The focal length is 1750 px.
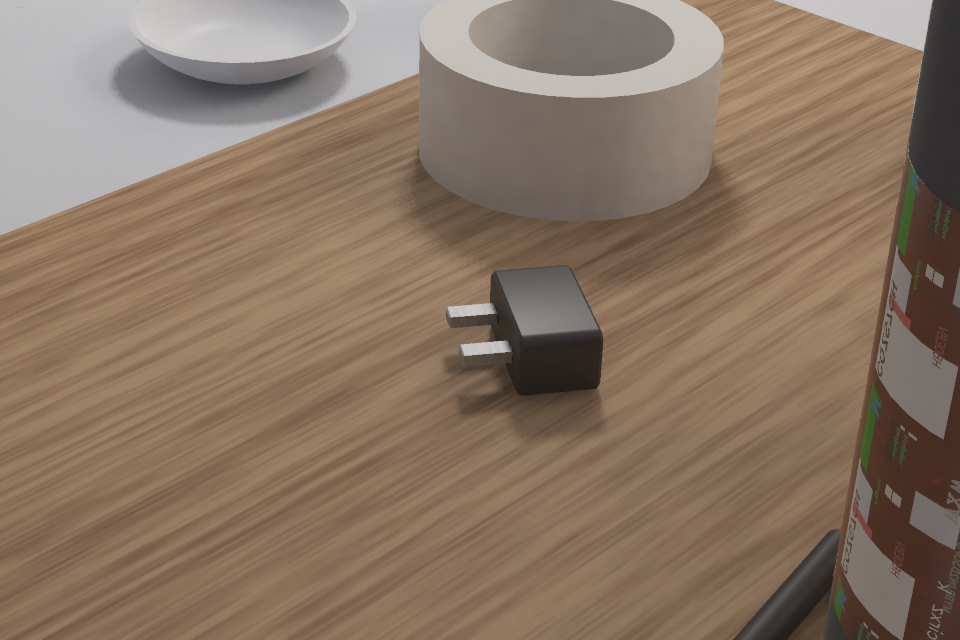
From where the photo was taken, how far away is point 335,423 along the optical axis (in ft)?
1.688

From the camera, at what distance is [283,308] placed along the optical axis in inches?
22.37

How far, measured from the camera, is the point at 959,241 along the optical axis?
31.9 centimetres

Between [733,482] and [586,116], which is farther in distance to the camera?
[586,116]

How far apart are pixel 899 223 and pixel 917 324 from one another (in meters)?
0.021

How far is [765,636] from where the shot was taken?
0.428 m

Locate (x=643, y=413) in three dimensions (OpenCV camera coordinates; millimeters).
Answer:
(49, 28, 523)

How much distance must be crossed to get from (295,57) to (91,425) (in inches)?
9.02

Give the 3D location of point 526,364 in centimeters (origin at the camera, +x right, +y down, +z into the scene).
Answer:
(1.4, 1.3, 52.0)

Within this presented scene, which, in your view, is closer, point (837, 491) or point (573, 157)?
point (837, 491)

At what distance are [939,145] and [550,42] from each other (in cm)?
38.0

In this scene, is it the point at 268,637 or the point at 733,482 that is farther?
the point at 733,482

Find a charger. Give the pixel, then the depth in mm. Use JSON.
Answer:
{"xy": [536, 331], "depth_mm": 521}

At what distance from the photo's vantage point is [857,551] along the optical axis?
14.69 inches

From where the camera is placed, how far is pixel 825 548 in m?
0.456

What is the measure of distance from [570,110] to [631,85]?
24 millimetres

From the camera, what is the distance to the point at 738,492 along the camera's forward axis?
491mm

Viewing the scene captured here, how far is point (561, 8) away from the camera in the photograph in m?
0.680
